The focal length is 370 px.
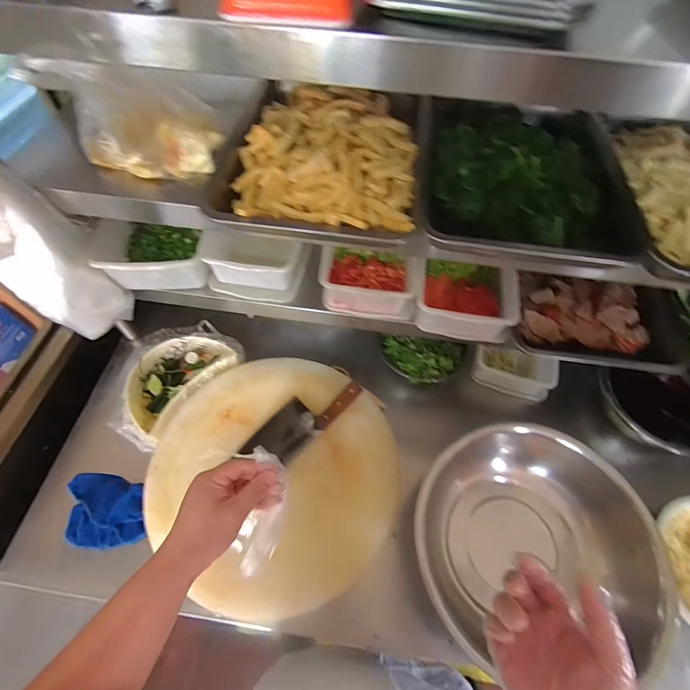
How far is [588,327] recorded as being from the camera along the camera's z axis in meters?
0.67

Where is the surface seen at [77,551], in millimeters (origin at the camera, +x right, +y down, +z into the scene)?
(-496, 383, 688)

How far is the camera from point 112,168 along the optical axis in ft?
1.82

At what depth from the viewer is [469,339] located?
26.59 inches

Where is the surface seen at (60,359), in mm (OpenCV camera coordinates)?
(-609, 30, 792)

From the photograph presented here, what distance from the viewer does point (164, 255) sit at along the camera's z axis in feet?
2.49

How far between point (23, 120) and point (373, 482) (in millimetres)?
2348

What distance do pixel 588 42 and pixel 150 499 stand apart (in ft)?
3.41

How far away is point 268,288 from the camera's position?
2.513ft

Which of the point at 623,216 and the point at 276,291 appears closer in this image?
the point at 623,216

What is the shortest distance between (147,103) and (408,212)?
0.37 m

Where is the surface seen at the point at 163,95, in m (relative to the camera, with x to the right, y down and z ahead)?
(-0.240, -0.331, 0.490)

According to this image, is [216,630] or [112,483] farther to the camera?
[216,630]

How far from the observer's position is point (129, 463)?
81.9 centimetres

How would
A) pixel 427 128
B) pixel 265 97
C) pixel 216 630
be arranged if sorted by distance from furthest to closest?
pixel 216 630, pixel 265 97, pixel 427 128

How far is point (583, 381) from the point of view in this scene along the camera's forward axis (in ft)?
3.00

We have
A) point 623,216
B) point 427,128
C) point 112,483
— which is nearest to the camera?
point 623,216

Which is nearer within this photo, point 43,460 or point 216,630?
point 43,460

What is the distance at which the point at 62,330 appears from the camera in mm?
805

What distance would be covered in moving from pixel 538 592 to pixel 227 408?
0.61m

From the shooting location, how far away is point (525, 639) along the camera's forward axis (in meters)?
0.35

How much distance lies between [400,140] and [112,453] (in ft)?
2.80

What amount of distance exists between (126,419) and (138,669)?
486 millimetres
